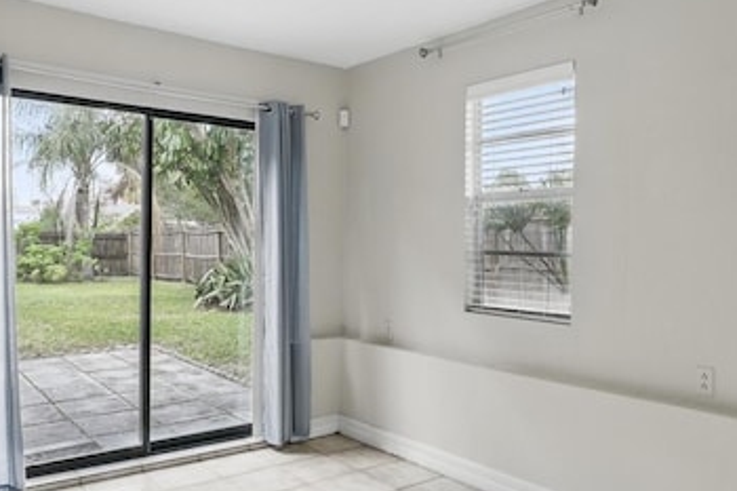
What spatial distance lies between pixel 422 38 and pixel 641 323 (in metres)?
2.18

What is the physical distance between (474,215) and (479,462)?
1403 mm

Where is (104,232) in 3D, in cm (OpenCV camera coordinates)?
(-155, -8, 380)

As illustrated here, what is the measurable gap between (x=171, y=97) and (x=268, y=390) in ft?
6.48

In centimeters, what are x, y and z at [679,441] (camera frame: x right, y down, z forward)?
(131, 82, 285)

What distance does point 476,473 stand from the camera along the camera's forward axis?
12.2 ft

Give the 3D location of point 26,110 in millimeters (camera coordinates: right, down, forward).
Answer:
(-1885, -742, 3534)

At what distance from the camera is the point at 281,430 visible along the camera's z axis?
430 centimetres

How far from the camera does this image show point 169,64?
3.97 metres

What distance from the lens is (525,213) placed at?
3.68 metres

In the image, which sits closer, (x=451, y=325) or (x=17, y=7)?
(x=17, y=7)

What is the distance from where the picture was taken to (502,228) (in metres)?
3.81

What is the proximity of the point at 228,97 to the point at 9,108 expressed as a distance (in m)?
1.31

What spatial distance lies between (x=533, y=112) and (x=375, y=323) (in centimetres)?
181

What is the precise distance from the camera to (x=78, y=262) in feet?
12.2

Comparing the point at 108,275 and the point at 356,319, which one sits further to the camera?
the point at 356,319

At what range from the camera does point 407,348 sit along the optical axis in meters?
4.34

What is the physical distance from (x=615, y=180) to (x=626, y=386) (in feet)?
3.20

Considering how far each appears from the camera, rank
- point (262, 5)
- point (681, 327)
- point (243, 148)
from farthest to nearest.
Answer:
point (243, 148), point (262, 5), point (681, 327)

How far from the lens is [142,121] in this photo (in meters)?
3.95

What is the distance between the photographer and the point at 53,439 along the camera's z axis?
3.72m

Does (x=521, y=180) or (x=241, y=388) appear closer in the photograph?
(x=521, y=180)

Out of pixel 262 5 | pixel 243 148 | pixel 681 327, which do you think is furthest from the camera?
pixel 243 148
